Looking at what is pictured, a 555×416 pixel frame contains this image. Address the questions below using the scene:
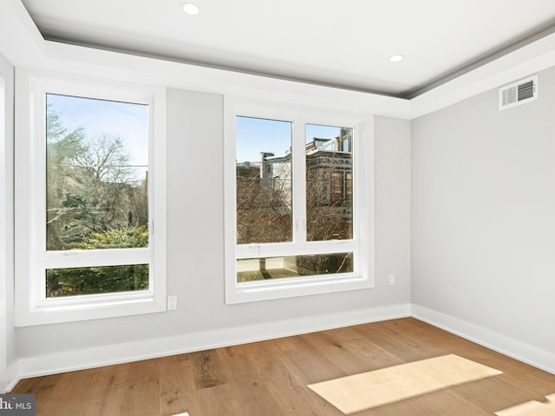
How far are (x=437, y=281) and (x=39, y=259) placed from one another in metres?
3.83

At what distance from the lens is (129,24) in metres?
2.29

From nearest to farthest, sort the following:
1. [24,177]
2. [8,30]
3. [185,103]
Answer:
[8,30], [24,177], [185,103]

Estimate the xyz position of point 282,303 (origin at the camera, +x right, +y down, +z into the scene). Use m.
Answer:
(0.05, 0.98, 3.23)

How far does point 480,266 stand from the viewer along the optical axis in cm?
303

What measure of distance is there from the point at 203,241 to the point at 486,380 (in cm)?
252

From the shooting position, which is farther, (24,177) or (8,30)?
(24,177)

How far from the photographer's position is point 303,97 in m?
3.14

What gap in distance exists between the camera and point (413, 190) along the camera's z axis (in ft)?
12.6

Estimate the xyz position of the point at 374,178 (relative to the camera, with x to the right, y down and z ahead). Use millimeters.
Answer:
(1122, -340, 3657)

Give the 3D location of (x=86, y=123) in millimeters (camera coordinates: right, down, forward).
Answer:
(-1649, -732, 2735)

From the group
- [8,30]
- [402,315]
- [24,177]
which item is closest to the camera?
[8,30]

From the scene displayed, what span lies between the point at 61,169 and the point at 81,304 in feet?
3.77

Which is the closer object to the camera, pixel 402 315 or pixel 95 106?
pixel 95 106

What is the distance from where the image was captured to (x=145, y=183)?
2884 millimetres

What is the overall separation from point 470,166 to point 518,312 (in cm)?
138

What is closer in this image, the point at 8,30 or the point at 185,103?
the point at 8,30

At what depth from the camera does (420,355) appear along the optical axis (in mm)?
2766

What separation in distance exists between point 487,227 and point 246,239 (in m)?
2.32

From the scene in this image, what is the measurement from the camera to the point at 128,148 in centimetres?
285

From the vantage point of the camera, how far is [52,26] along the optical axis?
232 cm

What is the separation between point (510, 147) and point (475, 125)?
16.9 inches

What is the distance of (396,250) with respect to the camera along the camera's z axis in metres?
3.78
